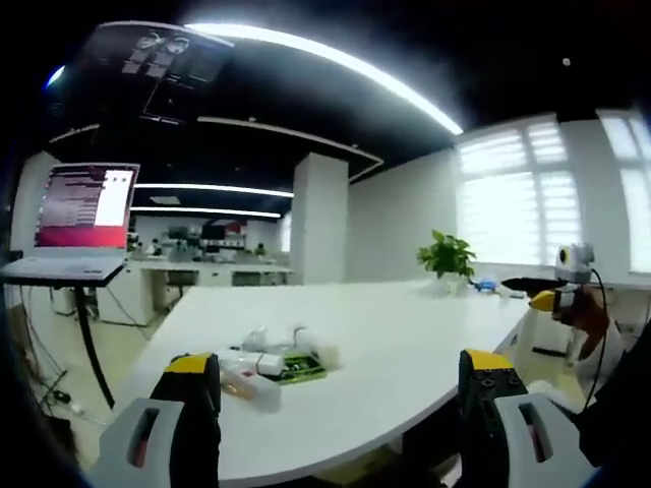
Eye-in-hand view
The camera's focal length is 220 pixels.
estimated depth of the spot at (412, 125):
240.1 cm
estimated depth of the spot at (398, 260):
346.6 cm
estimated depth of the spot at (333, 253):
341.9 cm
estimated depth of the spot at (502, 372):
6.4 cm
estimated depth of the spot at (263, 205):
533.2 cm
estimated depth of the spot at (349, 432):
19.2 cm
